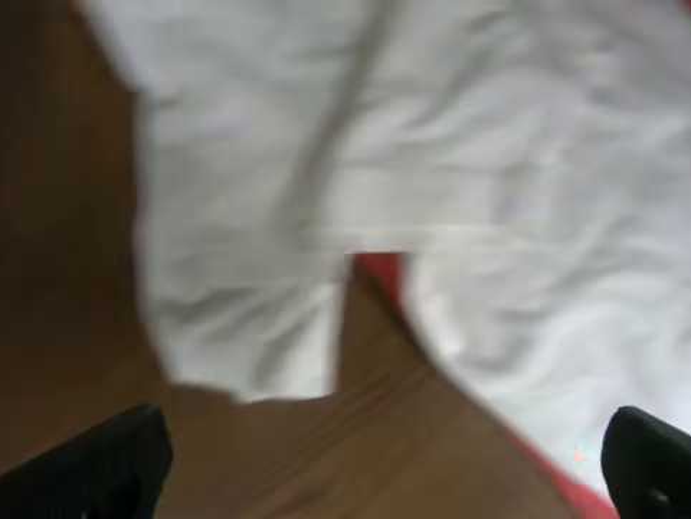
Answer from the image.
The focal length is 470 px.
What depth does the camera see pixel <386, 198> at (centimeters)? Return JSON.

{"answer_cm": 18.9}

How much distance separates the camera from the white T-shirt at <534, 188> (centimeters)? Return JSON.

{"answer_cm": 18.6}

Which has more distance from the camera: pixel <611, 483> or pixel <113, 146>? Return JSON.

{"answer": "pixel <113, 146>"}

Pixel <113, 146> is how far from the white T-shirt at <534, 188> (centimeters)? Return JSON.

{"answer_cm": 17.6}

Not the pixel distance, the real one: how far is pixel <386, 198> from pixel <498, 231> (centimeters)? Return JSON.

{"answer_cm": 4.8}

